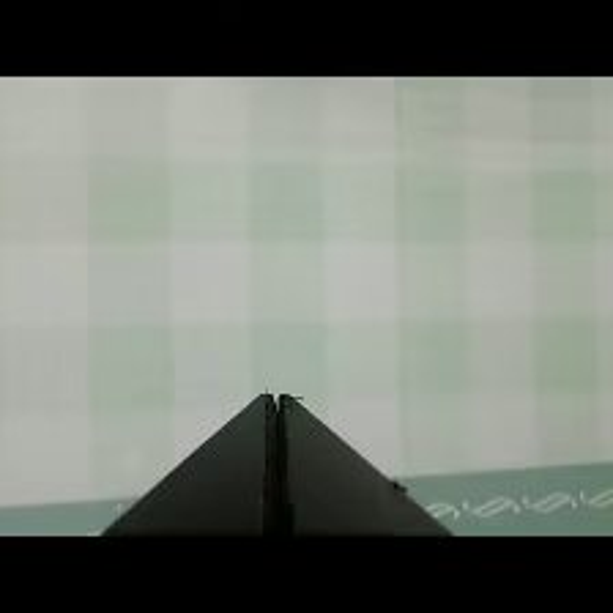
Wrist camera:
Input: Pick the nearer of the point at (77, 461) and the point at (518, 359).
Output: point at (77, 461)
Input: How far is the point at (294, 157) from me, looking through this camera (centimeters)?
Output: 33.3
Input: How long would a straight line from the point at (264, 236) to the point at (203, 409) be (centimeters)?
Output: 9.1
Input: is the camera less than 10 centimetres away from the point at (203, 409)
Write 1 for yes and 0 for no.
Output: 0
